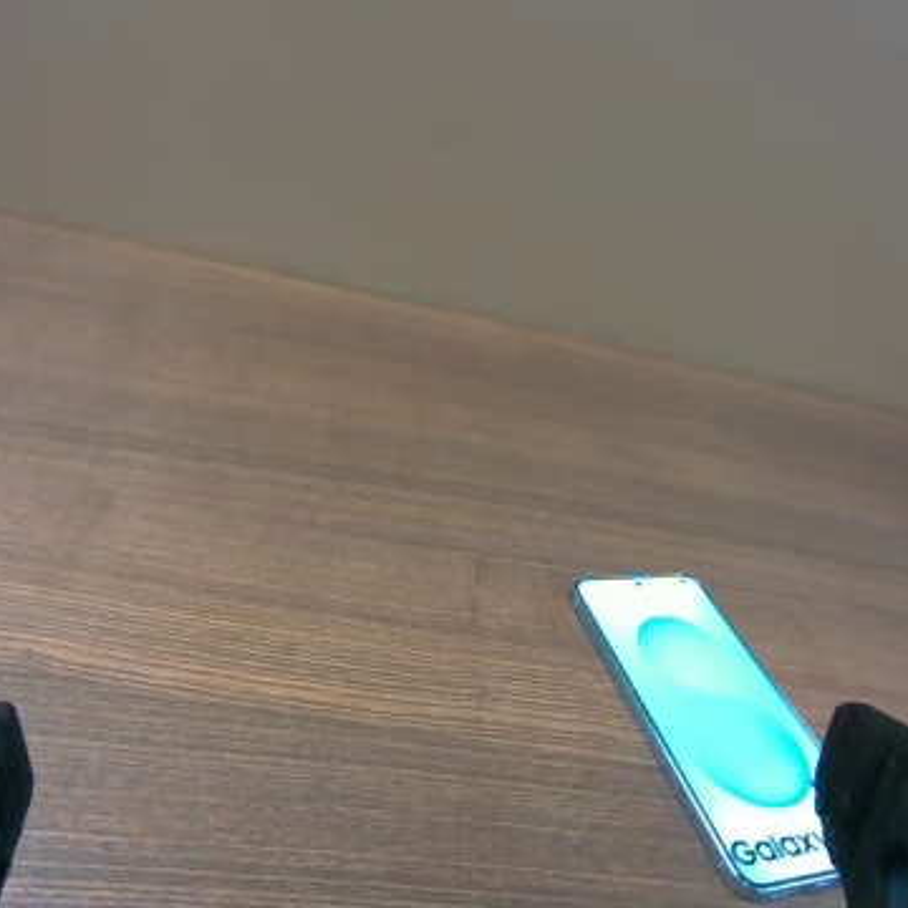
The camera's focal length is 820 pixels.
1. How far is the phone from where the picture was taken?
about 31.7 centimetres
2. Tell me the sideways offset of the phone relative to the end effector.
right: 11.5 centimetres
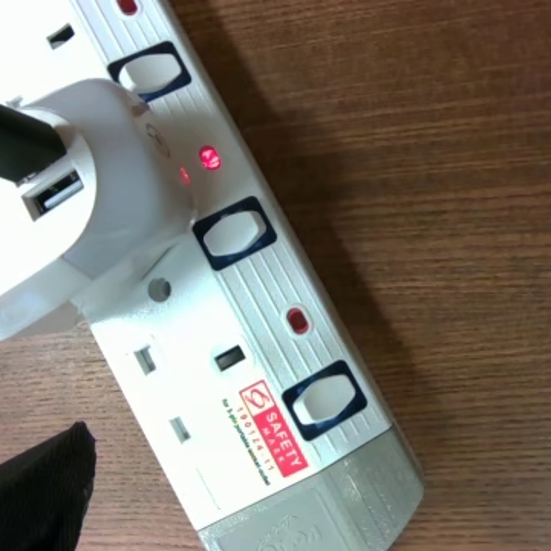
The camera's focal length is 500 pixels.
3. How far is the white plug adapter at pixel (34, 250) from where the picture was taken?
about 11.2 centimetres
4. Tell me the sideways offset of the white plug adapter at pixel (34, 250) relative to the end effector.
left: 6.8 centimetres
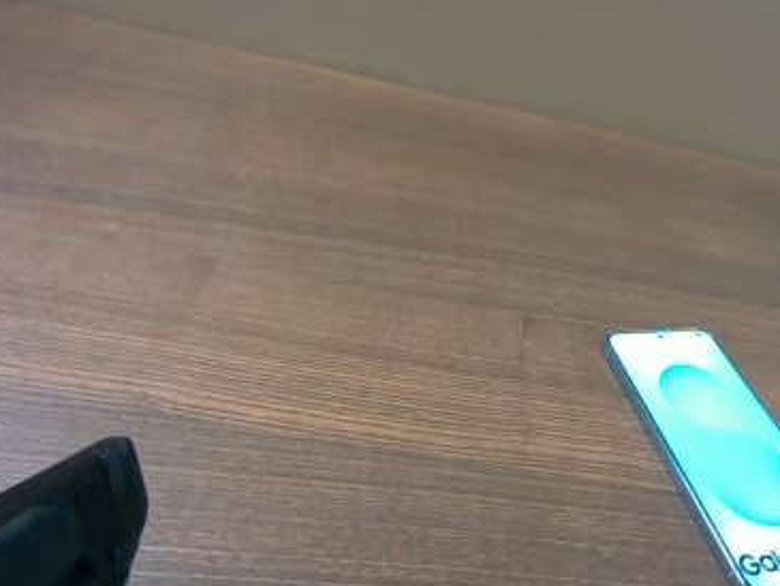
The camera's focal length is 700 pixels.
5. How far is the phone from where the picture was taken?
about 31.7 centimetres
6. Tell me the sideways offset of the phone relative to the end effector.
right: 11.5 centimetres
